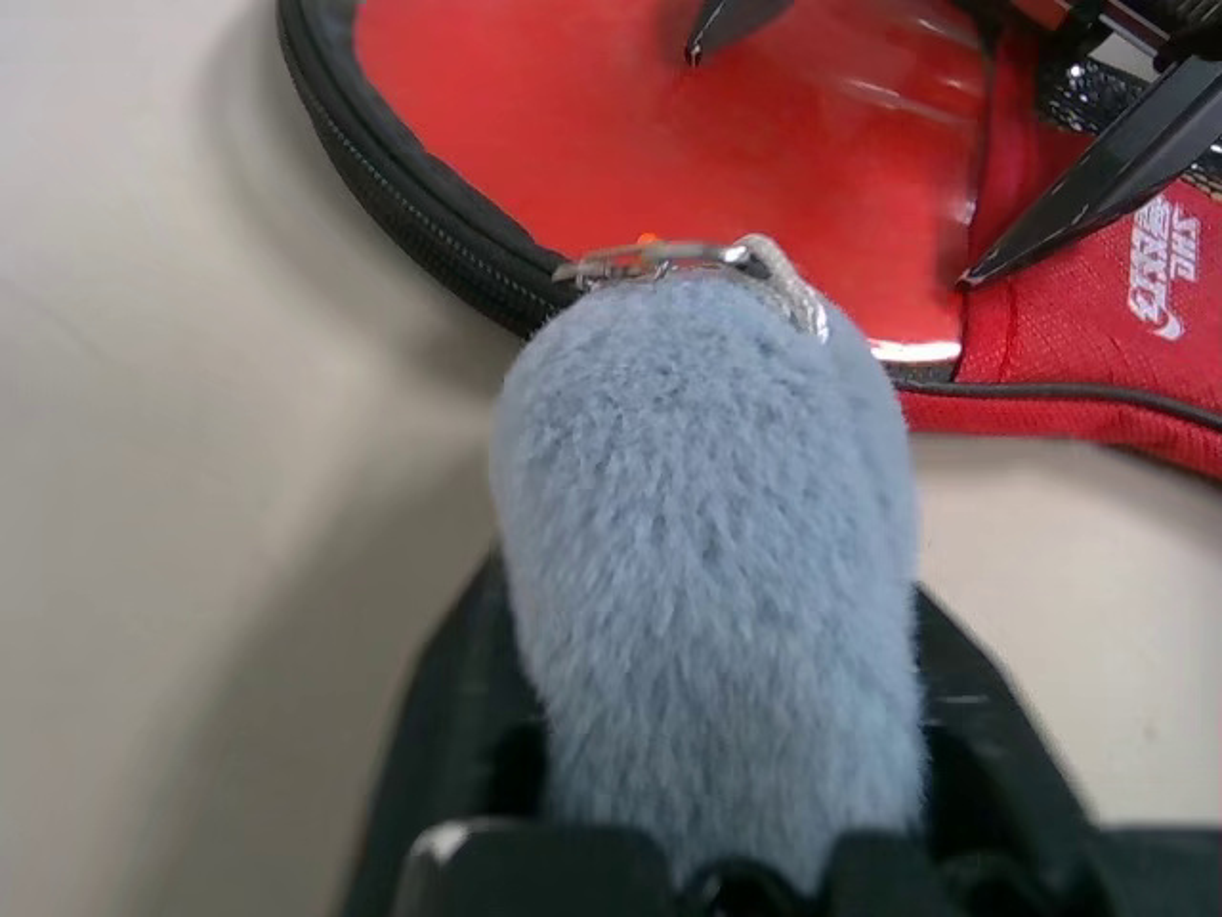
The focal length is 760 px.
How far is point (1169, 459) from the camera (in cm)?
14.9
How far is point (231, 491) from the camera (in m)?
0.109
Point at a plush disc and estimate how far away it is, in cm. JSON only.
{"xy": [707, 574], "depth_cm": 5.8}
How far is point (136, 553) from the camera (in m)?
0.102
